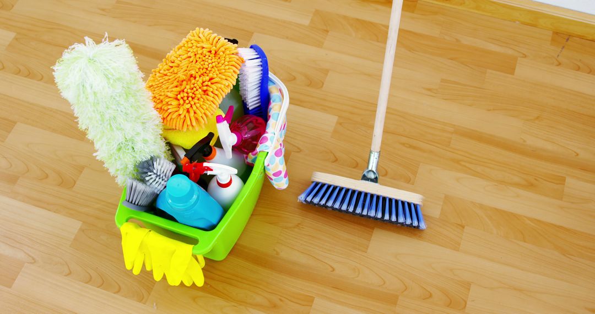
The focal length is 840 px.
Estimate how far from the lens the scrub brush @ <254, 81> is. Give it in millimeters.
Maybe 1621 mm.
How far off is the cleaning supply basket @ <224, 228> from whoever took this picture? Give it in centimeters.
Somewhere near 154.6 cm.
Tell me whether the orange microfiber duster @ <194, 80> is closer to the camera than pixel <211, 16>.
yes
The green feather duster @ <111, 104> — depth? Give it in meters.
1.390 m or so.
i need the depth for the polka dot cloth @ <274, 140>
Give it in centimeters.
Close to 159.1 cm.
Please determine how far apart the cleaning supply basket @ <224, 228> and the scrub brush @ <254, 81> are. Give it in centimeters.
Best guess: 28.9 cm.
